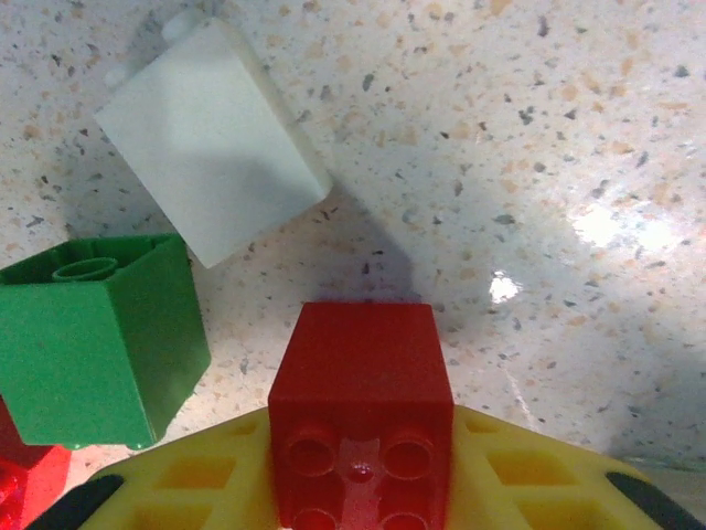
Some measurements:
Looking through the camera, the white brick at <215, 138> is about 84 millimetres away.
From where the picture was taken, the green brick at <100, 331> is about 83 millimetres away.
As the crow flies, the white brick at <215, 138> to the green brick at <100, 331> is 44 millimetres.
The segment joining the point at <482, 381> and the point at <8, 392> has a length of 111 millimetres.
